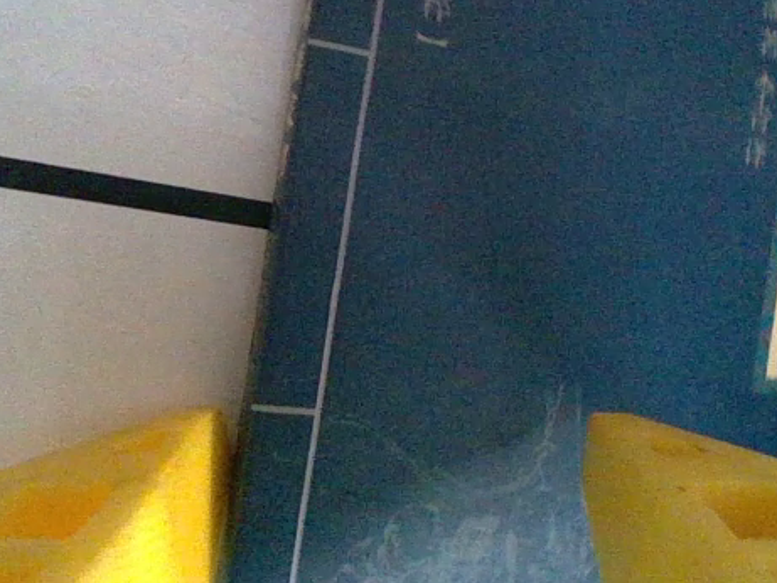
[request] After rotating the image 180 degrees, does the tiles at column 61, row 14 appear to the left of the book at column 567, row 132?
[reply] no
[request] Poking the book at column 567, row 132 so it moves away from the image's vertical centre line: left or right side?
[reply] left
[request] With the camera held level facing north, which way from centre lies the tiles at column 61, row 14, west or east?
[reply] west
